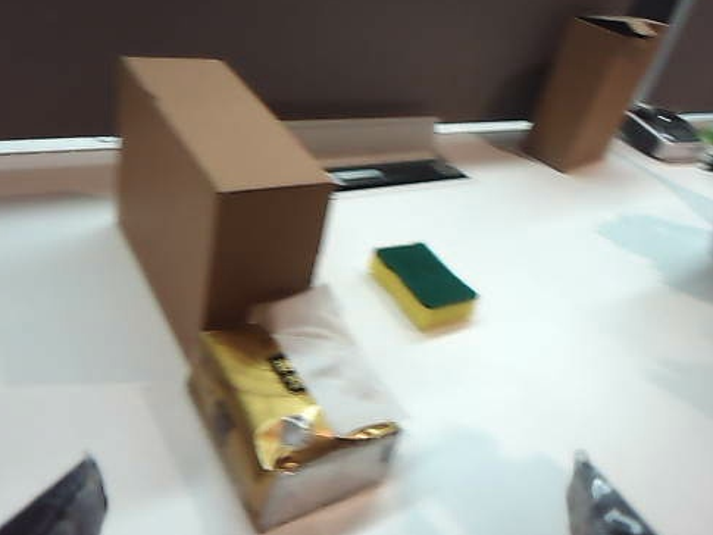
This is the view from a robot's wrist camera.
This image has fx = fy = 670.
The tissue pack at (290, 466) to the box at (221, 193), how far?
0.179 m.
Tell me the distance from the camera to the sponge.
0.658 m.
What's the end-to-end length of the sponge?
0.109 m.
